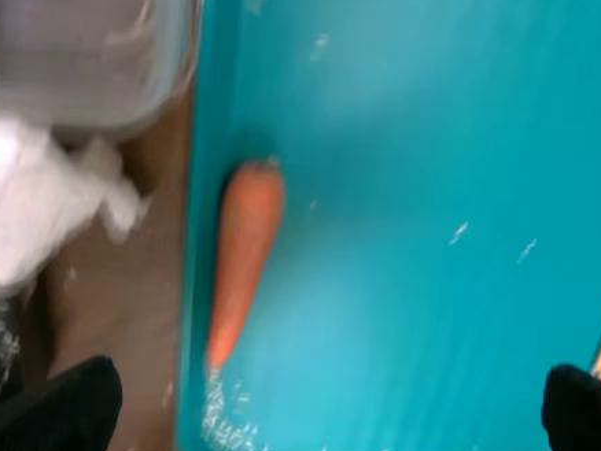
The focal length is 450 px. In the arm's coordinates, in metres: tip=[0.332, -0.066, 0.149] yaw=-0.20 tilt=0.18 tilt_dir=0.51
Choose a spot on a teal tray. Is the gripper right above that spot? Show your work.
Teal tray: at (474, 106)
Going straight down, the gripper lands at: (291, 190)
Error right in the picture ≈ 0.095 m
Error up in the picture ≈ 0.044 m
Picture right, in the arm's axes = (cos(yaw), sin(yaw)) = (cos(-0.20), sin(-0.20)) = (0.980, -0.199)
Picture up, in the arm's axes = (-sin(yaw), cos(yaw)) = (0.199, 0.980)
Move = error right × picture right + error up × picture up = 0.095 × (0.980, -0.199) + 0.044 × (0.199, 0.980) = (0.102, 0.024) m
New position = tip + move = (0.332, -0.066) + (0.102, 0.024) = (0.434, -0.042) m
Distance to move = √(0.102² + 0.024²) = 0.105 m
Lined up (within 0.02 m)? 0.105 ≥ 0.02, so no
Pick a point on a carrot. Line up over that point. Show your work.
Carrot: at (251, 215)
Going straight down, the gripper lands at: (291, 190)
Error right in the picture ≈ -0.022 m
Error up in the picture ≈ -0.004 m
Picture right, in the arm's axes = (cos(yaw), sin(yaw)) = (cos(-0.20), sin(-0.20)) = (0.980, -0.199)
Picture up, in the arm's axes = (-sin(yaw), cos(yaw)) = (0.199, 0.980)
Move = error right × picture right + error up × picture up = -0.022 × (0.980, -0.199) + (-0.004) × (0.199, 0.980) = (-0.022, 0.000) m
New position = tip + move = (0.332, -0.066) + (-0.022, 0.000) = (0.310, -0.066) m
Distance to move = √((-0.022)² + 0.000²) = 0.022 m
Lined up to begin with (within 0.02 m)? 0.022 ≥ 0.02, so no
